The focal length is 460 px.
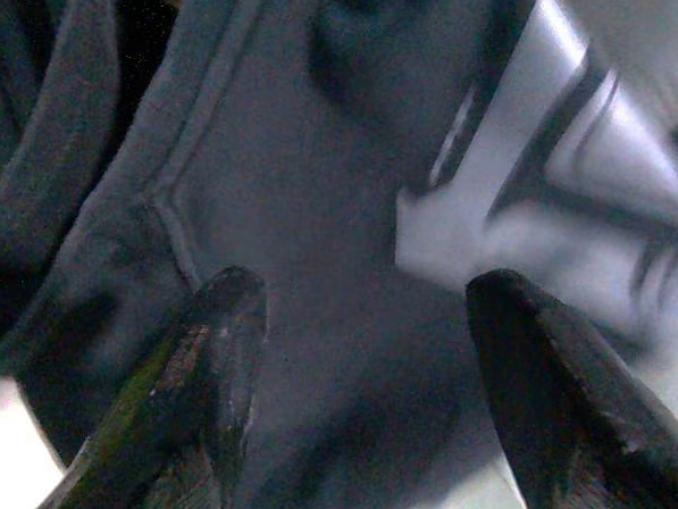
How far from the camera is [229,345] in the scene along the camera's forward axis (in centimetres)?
7.3

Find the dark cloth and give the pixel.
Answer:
(291, 216)

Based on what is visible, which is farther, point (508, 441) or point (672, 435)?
point (508, 441)

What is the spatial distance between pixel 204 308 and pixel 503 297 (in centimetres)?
5.2

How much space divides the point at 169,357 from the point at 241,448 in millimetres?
23

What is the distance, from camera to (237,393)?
0.07m

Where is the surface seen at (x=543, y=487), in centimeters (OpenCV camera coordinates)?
(3.1, 3.5, 6.9)

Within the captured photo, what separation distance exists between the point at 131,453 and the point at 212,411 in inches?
0.51

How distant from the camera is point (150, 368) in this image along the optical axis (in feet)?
0.20

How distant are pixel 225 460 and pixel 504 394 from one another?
0.157ft

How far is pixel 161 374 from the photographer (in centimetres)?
6.0

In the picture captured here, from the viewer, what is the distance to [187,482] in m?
0.06

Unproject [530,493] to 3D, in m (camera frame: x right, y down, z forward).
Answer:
(0.031, 0.038, 0.073)

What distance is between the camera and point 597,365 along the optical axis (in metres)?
0.06

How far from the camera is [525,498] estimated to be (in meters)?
0.08

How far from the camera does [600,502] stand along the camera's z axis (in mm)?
59

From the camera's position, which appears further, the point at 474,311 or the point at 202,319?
the point at 474,311
